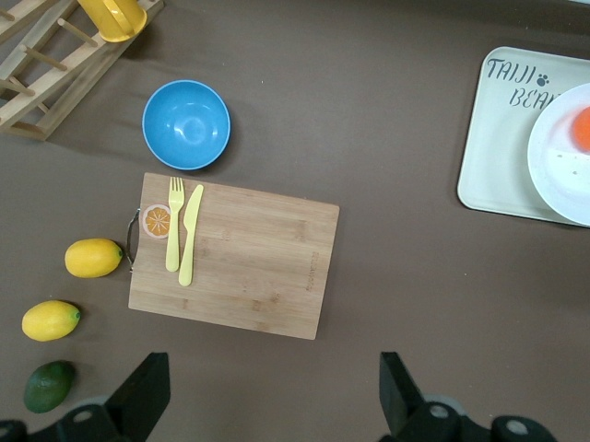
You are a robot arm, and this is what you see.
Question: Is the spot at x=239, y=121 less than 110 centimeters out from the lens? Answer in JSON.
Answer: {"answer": true}

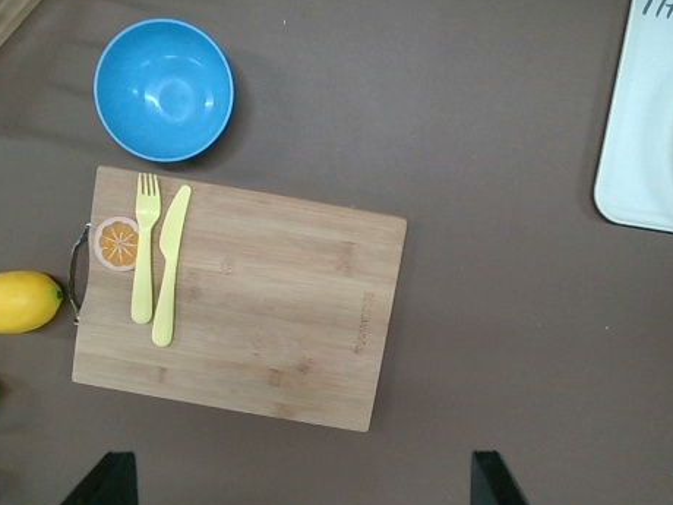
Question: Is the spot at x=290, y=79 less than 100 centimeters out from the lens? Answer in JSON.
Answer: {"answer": true}

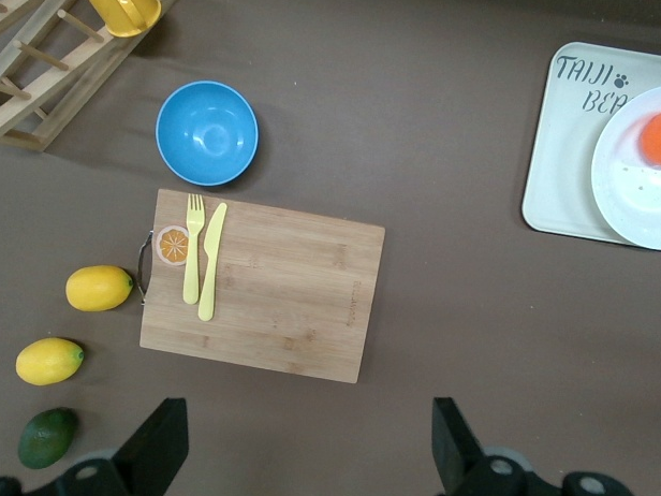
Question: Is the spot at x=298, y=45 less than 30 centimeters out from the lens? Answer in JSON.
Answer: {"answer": false}

